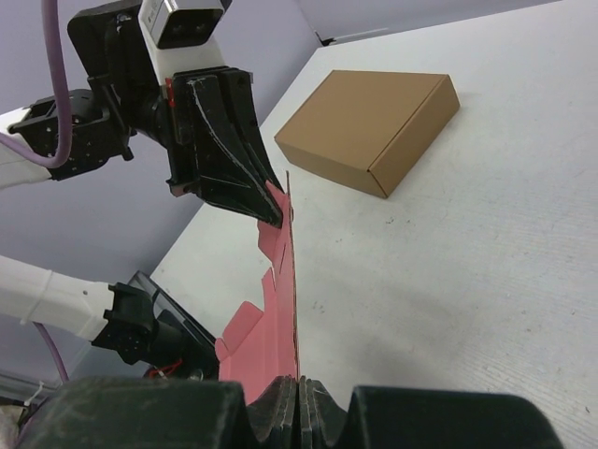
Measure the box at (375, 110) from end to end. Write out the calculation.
Real span ≈ 16.6 cm
Opposite edges: (323, 177), (406, 72)
Span in pixels = √((406 - 323)² + (177 - 72)²) = 134 px
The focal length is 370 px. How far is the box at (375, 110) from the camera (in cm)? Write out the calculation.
Depth = focal length · real span / span in pixels = 370 · 16.6 / 134 = 45.8 cm
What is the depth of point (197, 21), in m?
0.233
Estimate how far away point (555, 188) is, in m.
0.343
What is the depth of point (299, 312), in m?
0.451
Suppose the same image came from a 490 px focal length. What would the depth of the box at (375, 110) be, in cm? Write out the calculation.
Depth = focal length · real span / span in pixels = 490 · 16.6 / 134 = 60.7 cm
